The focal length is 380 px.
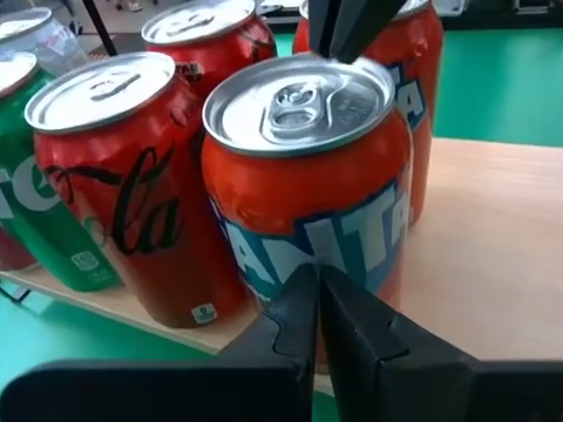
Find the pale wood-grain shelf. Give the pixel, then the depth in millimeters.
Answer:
[524, 245], 201 millimeters

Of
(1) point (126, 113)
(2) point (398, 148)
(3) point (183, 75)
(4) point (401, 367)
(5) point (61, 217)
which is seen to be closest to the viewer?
(4) point (401, 367)

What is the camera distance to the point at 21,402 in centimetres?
3.5

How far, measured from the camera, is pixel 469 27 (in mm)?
506

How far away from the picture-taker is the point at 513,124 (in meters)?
0.349

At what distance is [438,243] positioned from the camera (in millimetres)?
209

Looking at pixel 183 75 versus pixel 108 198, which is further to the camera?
pixel 183 75

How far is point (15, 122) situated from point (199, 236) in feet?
0.290

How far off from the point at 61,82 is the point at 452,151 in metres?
0.236

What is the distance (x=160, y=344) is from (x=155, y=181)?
15.6 cm

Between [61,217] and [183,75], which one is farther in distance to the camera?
[61,217]

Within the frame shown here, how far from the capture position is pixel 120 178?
12.6 cm

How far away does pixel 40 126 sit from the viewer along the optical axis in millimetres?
123

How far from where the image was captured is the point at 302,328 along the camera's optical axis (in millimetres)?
67

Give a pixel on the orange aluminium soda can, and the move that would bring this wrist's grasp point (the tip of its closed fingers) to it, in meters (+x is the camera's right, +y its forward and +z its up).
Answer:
(307, 176), offset (-0.004, -0.016, 0.029)

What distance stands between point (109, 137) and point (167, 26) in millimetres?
85

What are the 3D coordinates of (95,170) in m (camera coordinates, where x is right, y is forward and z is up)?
(-0.060, 0.123, 0.013)

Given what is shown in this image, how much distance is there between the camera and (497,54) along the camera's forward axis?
0.445 meters

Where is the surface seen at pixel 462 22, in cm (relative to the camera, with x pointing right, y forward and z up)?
(24.3, 50.8, 25.3)
